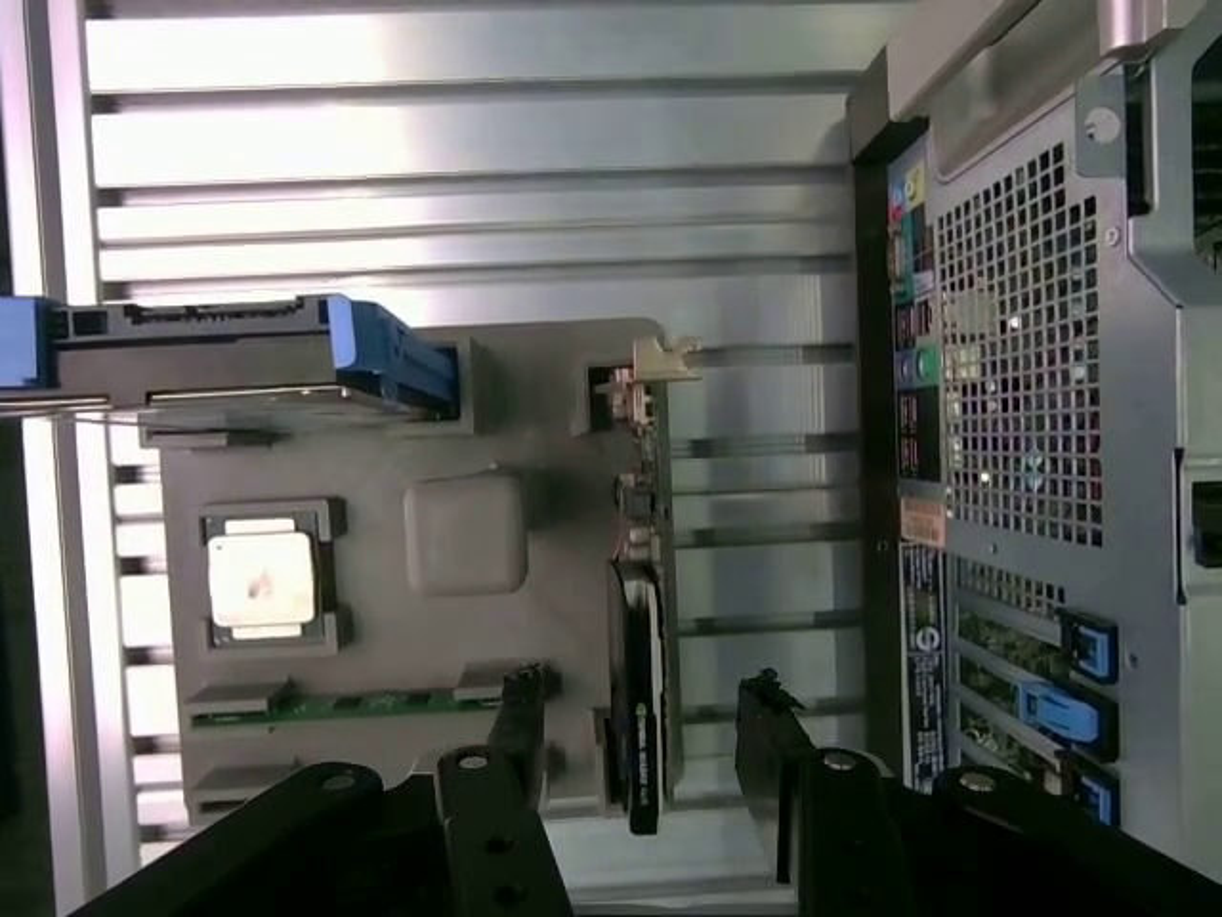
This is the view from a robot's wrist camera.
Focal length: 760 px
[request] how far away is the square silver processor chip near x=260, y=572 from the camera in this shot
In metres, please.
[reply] The square silver processor chip near x=260, y=572 sits about 0.305m away.
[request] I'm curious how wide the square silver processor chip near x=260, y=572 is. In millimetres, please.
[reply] Best guess: 44mm.
